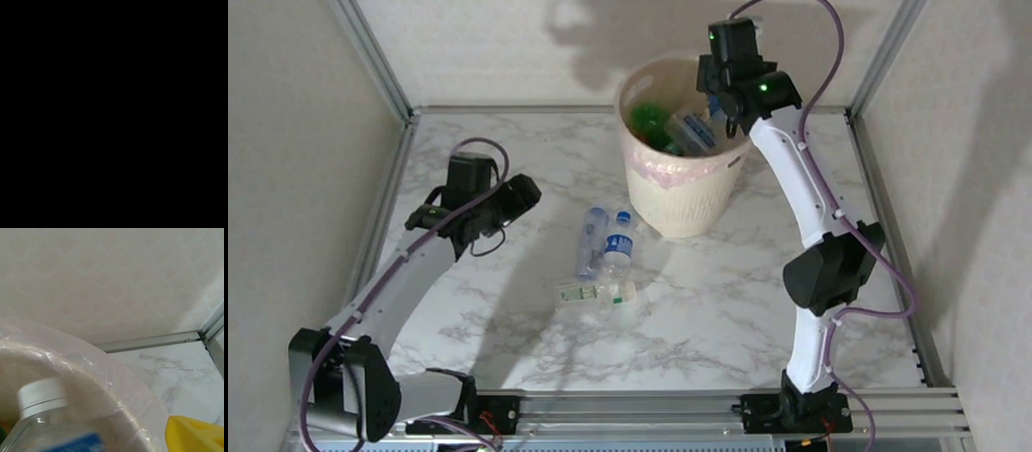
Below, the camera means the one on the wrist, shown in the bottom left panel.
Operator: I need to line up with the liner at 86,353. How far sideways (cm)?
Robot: right by 0.3 centimetres
